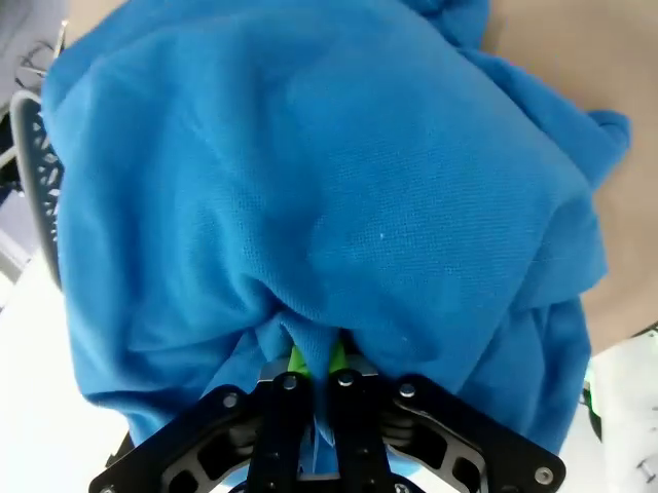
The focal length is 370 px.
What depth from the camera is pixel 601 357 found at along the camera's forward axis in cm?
47.2

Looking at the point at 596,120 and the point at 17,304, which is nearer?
the point at 596,120

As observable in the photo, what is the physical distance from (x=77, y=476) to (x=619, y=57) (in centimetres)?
92.0

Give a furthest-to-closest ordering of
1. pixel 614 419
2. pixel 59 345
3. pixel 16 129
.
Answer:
pixel 59 345 > pixel 614 419 > pixel 16 129

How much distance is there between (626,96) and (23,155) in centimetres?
34.3

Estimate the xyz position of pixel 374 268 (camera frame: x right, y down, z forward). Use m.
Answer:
(0.014, 0.004, 0.109)

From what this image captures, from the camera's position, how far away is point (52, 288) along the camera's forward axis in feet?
2.781

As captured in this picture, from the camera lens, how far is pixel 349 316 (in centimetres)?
11.3

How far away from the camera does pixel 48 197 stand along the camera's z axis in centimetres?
19.6

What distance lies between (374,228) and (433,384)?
0.048m

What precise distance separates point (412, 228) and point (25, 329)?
111.0 centimetres

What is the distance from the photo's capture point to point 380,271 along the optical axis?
0.109 m

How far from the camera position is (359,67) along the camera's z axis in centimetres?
10.3

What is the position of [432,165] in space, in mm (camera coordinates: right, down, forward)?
(30, -26, 104)

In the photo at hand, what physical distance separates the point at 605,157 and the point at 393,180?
0.139m

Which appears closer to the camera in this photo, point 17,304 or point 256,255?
point 256,255

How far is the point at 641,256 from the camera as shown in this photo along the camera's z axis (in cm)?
21.5

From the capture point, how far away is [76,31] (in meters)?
0.223

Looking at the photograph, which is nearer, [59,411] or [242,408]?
[242,408]

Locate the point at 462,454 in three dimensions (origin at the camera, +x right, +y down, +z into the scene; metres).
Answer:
(0.034, 0.051, 0.082)

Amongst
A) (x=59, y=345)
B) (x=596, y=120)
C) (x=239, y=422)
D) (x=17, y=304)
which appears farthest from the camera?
(x=17, y=304)

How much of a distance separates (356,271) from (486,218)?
42 mm

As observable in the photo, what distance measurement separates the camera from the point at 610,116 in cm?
15.7
